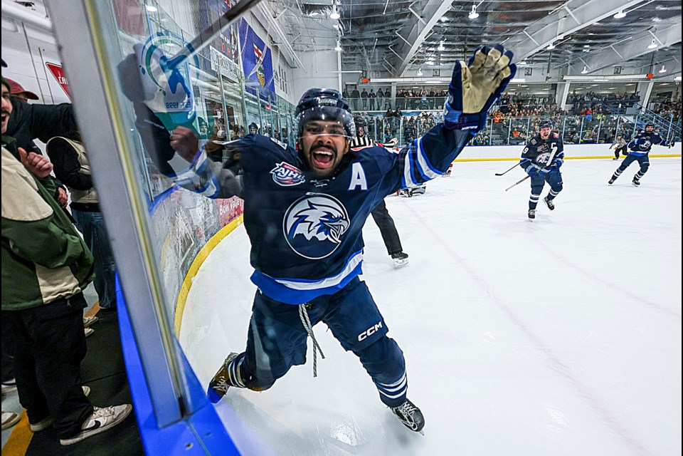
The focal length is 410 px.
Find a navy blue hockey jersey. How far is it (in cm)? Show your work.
Pixel: (321, 208)
Endpoints: (252, 242), (468, 133)
Size in the image = sqrt((468 - 252)**2 + (242 - 133)**2) = 242 px
Physical size ~ 84.8 cm
Depth = focal length * physical size / size in the image = 410 * 84.8 / 242 = 143.7 cm
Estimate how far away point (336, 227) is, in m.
1.460
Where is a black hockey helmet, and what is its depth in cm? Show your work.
Pixel: (324, 110)
Endpoints: (297, 105), (353, 115)
Size in the image = sqrt((353 - 297)**2 + (115 - 105)**2) = 57 px
Physical size ~ 19.2 cm
Depth = focal length * physical size / size in the image = 410 * 19.2 / 57 = 138.1 cm
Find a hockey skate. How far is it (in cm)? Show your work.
Pixel: (220, 380)
Endpoints: (211, 402), (233, 352)
Size in the image = sqrt((233 - 211)**2 + (402 - 352)**2) = 55 px
Physical size ~ 24.0 cm
Depth = focal length * physical size / size in the image = 410 * 24.0 / 55 = 178.9 cm
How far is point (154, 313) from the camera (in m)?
1.191
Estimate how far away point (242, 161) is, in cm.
137.4
